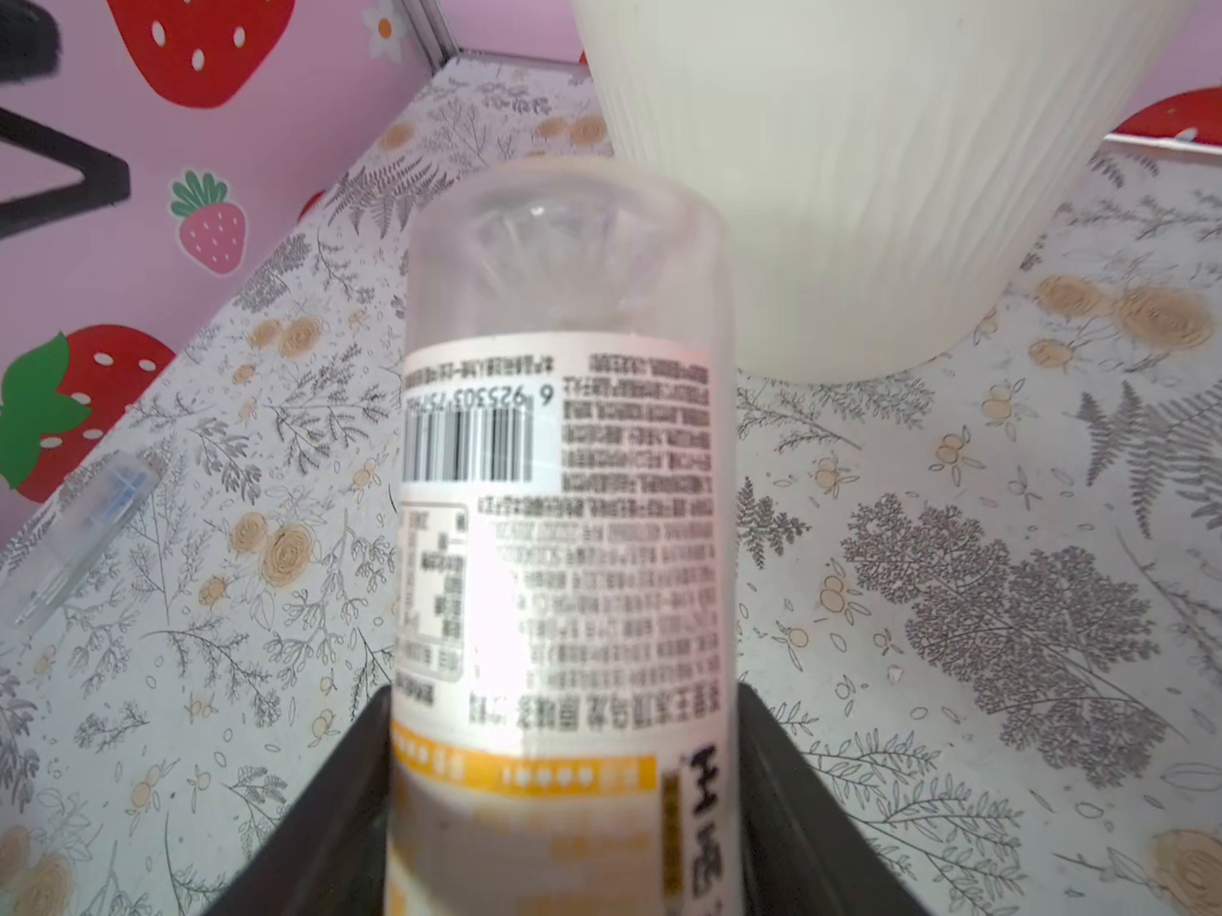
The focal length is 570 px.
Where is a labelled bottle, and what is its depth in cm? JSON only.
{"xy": [562, 686], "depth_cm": 6.7}
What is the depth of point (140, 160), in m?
0.496
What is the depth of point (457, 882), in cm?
6.7
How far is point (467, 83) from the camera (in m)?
0.603
